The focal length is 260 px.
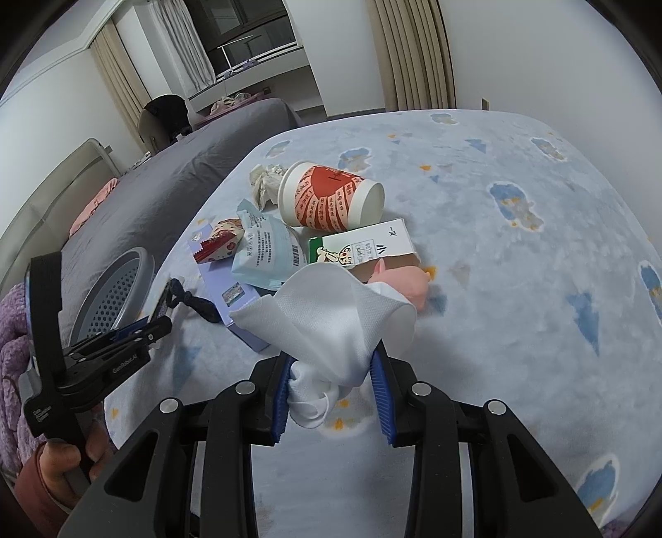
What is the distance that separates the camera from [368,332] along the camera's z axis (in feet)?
0.362

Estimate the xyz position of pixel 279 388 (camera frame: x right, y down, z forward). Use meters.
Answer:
(-0.018, 0.036, 0.080)

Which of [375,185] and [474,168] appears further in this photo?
[474,168]

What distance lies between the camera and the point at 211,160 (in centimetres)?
69.6

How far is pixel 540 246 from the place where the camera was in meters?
0.174

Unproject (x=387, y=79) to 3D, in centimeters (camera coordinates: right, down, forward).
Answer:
(39.7, -146.1, 137.1)

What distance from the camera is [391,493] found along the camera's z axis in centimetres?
10.6

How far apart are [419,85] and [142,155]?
297.8 cm

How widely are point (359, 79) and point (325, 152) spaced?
1.758 m

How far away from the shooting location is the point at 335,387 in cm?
10.2

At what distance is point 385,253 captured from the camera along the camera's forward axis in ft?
0.601

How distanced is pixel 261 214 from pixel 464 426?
0.236 m

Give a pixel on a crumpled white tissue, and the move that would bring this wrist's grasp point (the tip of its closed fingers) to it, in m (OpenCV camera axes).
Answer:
[331,315], offset (-0.001, -0.022, -0.018)

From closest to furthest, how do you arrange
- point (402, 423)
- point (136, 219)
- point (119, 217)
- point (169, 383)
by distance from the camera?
point (402, 423) → point (169, 383) → point (136, 219) → point (119, 217)

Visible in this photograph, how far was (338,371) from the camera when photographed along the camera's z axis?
0.101 m

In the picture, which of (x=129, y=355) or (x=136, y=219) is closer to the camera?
(x=129, y=355)

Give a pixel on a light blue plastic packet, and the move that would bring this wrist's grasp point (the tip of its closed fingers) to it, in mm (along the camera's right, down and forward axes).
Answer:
[265,253], offset (-52, -59, 58)

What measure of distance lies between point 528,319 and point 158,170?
1176mm

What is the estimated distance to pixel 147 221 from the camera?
0.519m
